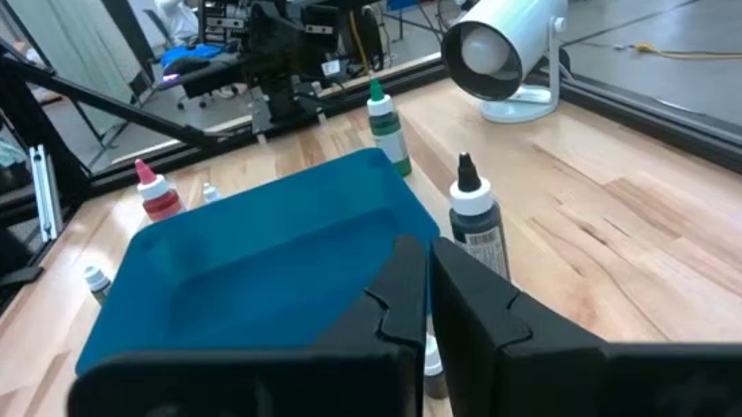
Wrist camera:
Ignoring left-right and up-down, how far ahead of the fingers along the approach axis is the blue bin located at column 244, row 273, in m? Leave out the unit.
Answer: 0.277
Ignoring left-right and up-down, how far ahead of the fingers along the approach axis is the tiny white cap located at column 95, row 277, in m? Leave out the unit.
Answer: 0.269
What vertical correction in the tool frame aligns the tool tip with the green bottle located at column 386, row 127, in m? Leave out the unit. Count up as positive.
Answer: -0.066
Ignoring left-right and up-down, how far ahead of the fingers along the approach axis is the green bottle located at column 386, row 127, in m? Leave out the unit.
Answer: 0.384
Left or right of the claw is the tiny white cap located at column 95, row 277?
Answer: left
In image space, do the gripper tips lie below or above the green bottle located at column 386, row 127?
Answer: Below.
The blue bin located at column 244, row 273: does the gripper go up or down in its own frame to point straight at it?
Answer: down
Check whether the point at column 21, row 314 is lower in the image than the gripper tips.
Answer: Yep.
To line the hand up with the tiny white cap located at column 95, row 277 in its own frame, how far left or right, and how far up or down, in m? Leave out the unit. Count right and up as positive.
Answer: [-0.295, -0.188]
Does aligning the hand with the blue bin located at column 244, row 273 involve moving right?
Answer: Nope.
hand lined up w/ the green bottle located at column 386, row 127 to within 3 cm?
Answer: Nope.
